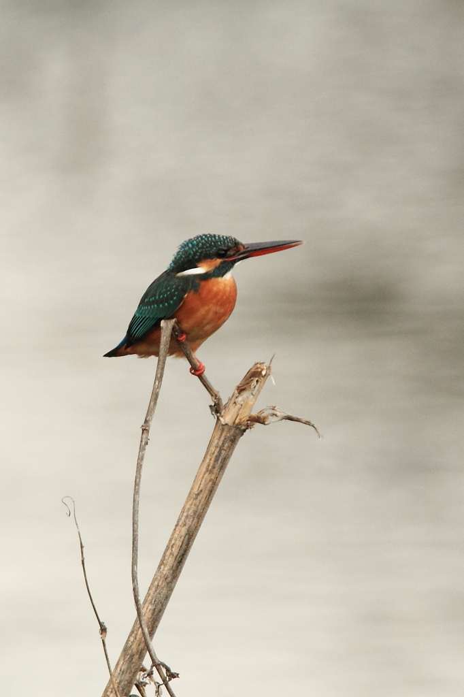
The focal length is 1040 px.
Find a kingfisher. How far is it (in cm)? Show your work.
Position in the image: (192, 294)
Edges: (107, 357), (299, 239)
Size in the image = sqrt((299 - 107)^2 + (357 - 239)^2) = 225 px
Actual size: about 15.2 cm
Distance = focal length * actual size / size in the image = 1040 * 15.2 / 225 = 70.3 cm
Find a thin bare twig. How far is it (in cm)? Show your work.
Position in the image: (196, 367)
Edges: (174, 320), (222, 412)
Size in the image = sqrt((222 - 174)^2 + (412 - 320)^2) = 104 px
Actual size: about 6.8 cm
Distance = focal length * actual size / size in the image = 1040 * 6.8 / 104 = 68.0 cm
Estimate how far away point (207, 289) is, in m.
0.697
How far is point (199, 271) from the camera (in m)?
0.712
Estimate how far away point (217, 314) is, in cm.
70.1
